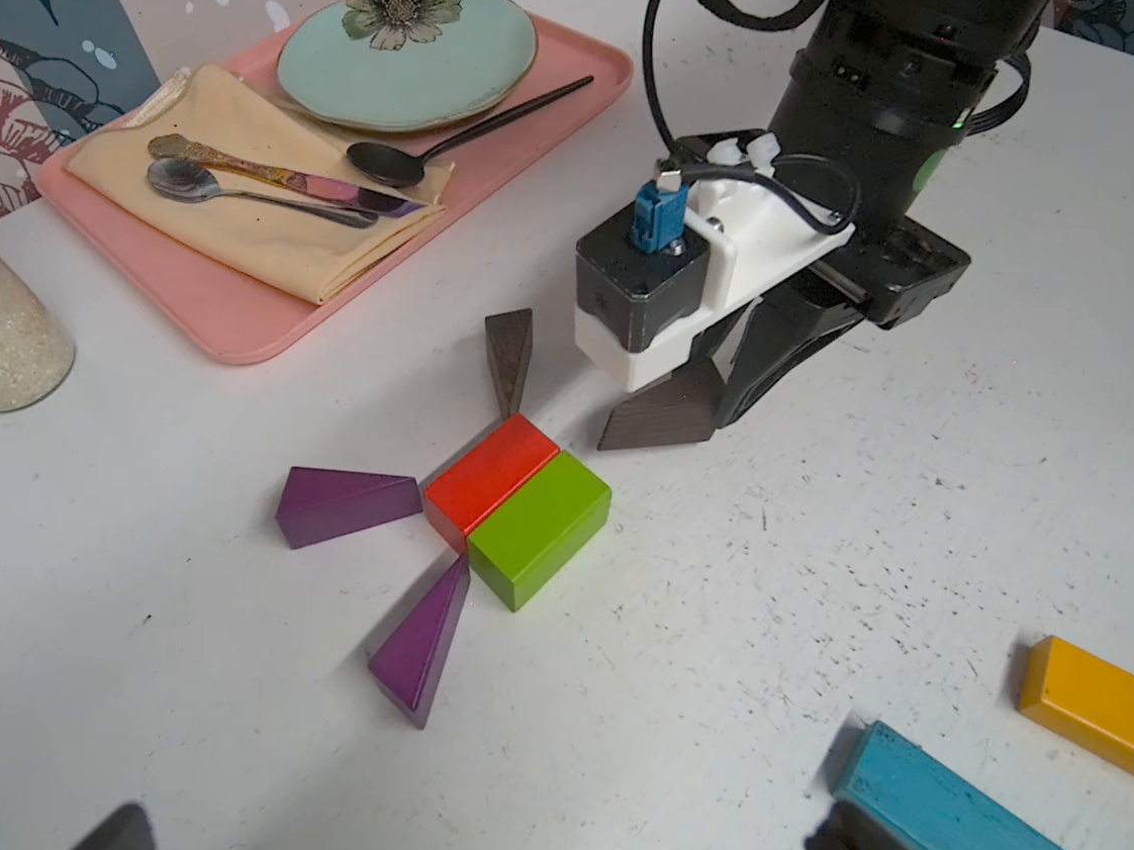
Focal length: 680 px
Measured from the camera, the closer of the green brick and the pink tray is the green brick.
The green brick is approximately 3.6 centimeters in width.
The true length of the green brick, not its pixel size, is 6.5 centimeters.
